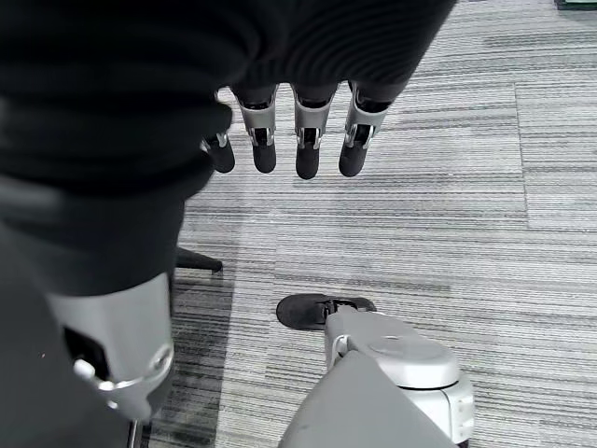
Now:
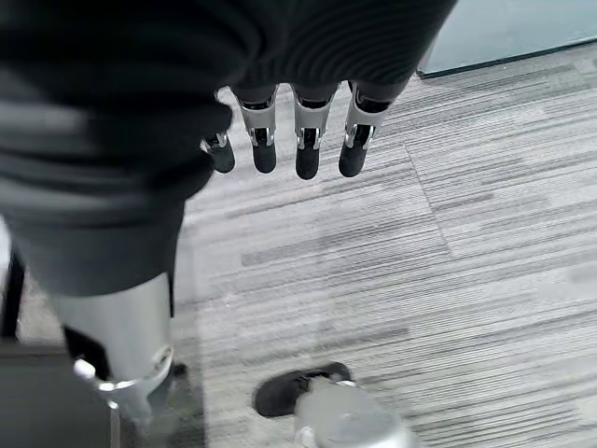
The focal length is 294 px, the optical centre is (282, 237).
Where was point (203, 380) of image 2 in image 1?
[236, 281]
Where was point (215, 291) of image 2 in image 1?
[261, 206]
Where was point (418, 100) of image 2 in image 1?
[546, 34]
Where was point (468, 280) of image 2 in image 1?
[538, 255]
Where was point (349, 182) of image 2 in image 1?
[434, 119]
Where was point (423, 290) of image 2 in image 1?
[482, 254]
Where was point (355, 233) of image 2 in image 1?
[424, 178]
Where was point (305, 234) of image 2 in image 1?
[367, 167]
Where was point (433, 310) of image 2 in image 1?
[485, 276]
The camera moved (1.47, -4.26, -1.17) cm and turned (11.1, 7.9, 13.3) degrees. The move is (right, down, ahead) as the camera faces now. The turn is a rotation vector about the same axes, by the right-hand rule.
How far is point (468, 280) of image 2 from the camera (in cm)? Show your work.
Match in image 1: (538, 255)
Lens distortion: small
With the camera's turn undone = (538, 255) rotated by (-11.1, -7.9, -13.3) degrees = (480, 258)
Parallax in y = 258 - 280 = -22 px
Pixels from centre = 258 - 237 = 21 px
Depth = (focal length * move down - pixels from centre * move ahead) / parallax = (294 * (-4.26) - 21 * (-1.17)) / (-22) = (-1252.44 - (-24.57)) / (-22) = -1227.87 / (-22) = 55.8 cm
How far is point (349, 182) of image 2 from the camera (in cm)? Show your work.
Match in image 1: (434, 119)
Lens distortion: small
With the camera's turn undone = (434, 119) rotated by (-11.1, -7.9, -13.3) degrees = (357, 162)
Parallax in y = 162 - 182 = -20 px
Pixels from centre = 162 - 237 = -75 px
Depth = (focal length * move down - pixels from centre * move ahead) / parallax = (294 * (-4.26) - (-75) * (-1.17)) / (-20) = (-1252.44 - 87.75) / (-20) = -1340.19 / (-20) = 67.0 cm
